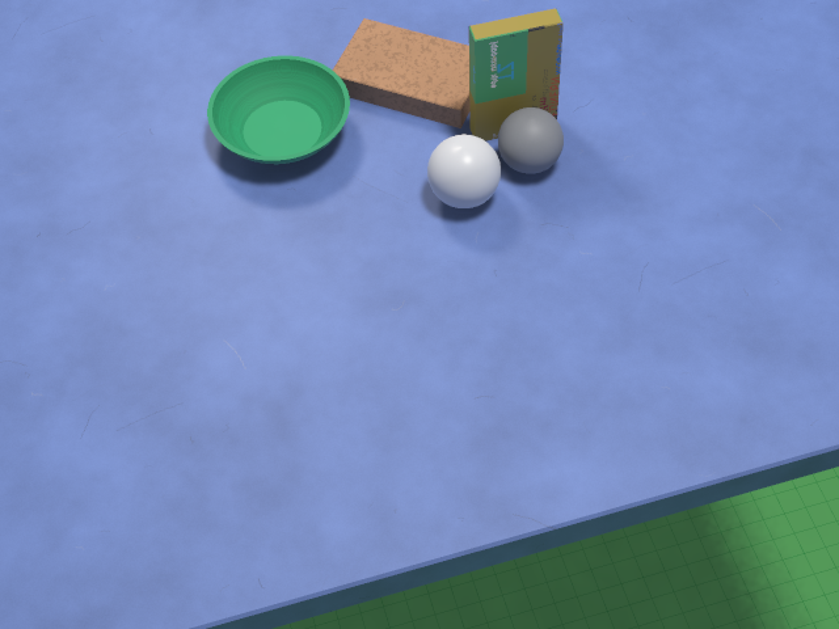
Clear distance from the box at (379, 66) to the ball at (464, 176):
3.8cm
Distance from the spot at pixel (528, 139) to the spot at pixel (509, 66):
5.2cm
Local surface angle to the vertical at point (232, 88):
33°
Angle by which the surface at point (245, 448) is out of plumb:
90°
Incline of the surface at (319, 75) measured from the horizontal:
58°
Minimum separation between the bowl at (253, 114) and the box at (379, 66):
0.4cm
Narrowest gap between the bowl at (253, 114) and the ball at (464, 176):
7.0cm
